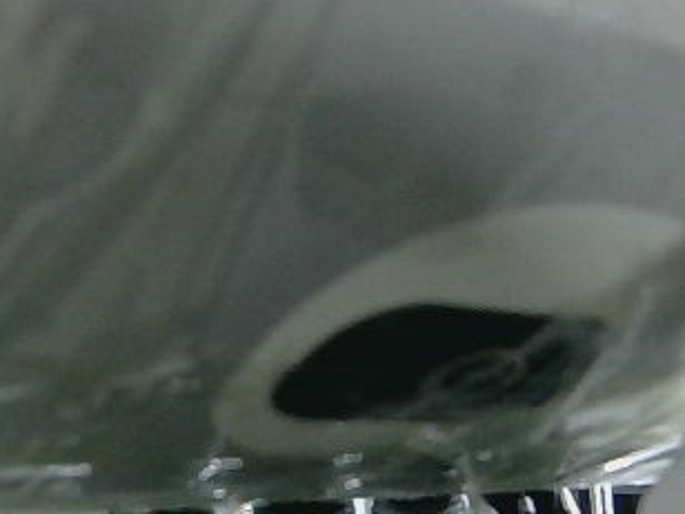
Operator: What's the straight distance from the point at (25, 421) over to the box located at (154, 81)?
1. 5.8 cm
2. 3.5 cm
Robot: 1
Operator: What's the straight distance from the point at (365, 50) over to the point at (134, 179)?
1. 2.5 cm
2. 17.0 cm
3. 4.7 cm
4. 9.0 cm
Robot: 1
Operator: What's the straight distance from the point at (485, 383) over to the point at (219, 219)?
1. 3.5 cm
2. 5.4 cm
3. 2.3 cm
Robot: 2
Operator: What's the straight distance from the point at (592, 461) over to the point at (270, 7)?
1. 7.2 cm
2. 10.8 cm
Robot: 2
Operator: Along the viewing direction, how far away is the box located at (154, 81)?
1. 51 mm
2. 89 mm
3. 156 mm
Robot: 2
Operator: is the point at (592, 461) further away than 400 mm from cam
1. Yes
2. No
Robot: 2
